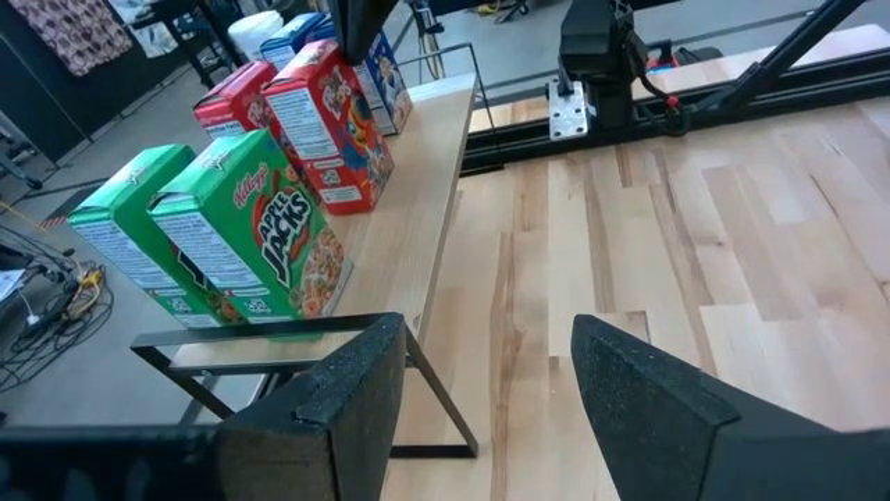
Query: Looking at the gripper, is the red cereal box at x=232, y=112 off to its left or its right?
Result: left
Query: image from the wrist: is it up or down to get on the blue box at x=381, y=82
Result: up
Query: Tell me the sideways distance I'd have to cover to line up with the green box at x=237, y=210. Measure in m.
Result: left 0.126 meters
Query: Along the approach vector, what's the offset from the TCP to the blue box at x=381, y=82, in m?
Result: 0.396 meters
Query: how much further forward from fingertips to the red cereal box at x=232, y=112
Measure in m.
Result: 0.264 meters
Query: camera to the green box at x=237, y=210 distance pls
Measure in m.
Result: 0.244 meters
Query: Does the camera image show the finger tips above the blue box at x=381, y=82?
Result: no
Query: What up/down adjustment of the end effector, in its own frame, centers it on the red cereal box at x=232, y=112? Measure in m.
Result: up 0.041 meters
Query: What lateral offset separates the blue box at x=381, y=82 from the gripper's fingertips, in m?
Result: left 0.081 meters
